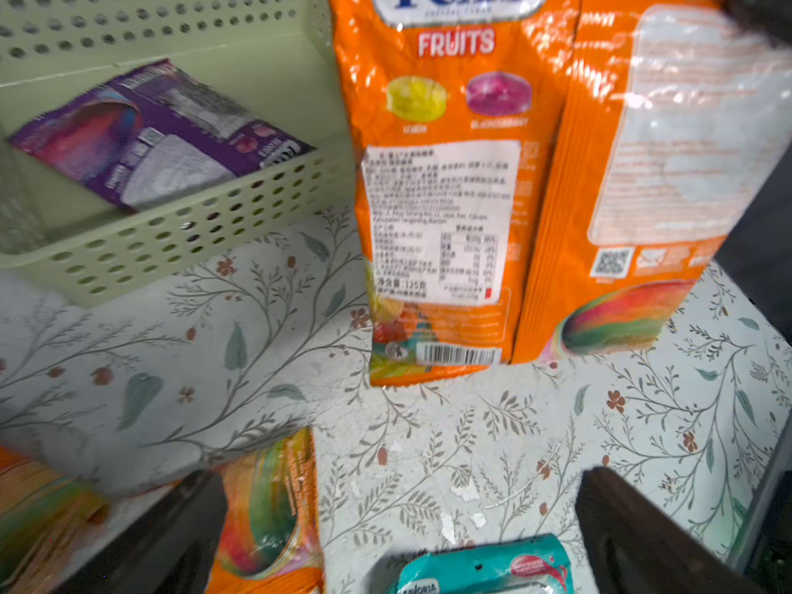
<question>Estimate the camera's range to the teal bag seen at (x=517, y=575).
(A) 14 inches
(B) 9 inches</question>
<answer>B</answer>
<question>Report the distance the orange candy bag seen at (x=454, y=17) lies ahead of the fingertips along the gripper's heading. Round it.</question>
<answer>2 inches</answer>
<question>Approach-axis distance from fingertips to the basket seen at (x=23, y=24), please.
(A) 32 inches
(B) 10 inches
(C) 6 inches
(D) 18 inches</question>
<answer>B</answer>
<question>Move the end effector until it points at the purple candy bag seen at (x=153, y=138) — how far in each direction, sideways and vertical?
(A) 7 inches to the right, then 2 inches up
(B) 7 inches to the left, then 2 inches down
(C) 7 inches to the right, then 2 inches down
(D) 7 inches to the left, then 2 inches up</question>
<answer>D</answer>
<question>Would the gripper still be short of the purple candy bag seen at (x=153, y=138) after advancing 5 inches in the direction it points?
(A) Yes
(B) No</question>
<answer>A</answer>
<question>State the lateral offset of the teal bag seen at (x=517, y=575) with respect to the gripper tips.
(A) 3 inches to the left
(B) 3 inches to the right</question>
<answer>B</answer>
<question>To grab the orange candy bag seen at (x=454, y=17), do I steer left or right?
(A) right
(B) left</question>
<answer>A</answer>
